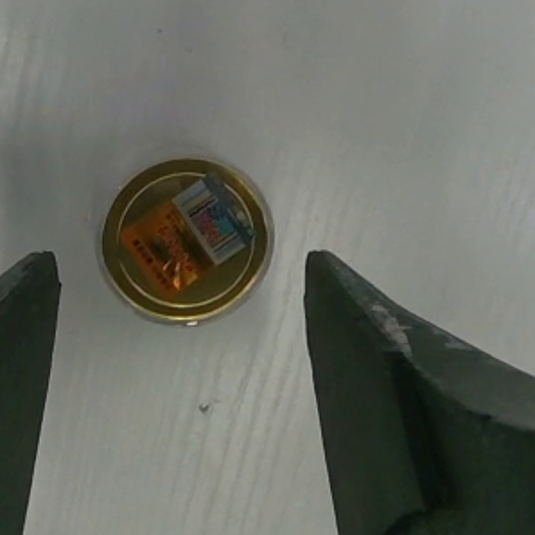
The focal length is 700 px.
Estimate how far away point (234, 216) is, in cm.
15.7
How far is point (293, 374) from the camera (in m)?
0.178
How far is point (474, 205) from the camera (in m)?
0.177
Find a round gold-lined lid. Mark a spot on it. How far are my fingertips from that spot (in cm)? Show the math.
Where the fingertips would meet: at (177, 267), depth ~ 14.9 cm
Round gold-lined lid: at (187, 289), depth ~ 15.8 cm
Ahead = object depth - fingertip depth = 15.8 - 14.9 = 0.9 cm
Right of the fingertips ~ 0.2 cm
Down from the fingertips ~ 0.6 cm
Straight-line distance = sqrt(ahead**2 + right**2 + down**2) = sqrt(0.9**2 + 0.2**2 + 0.6**2) = 1.1 cm
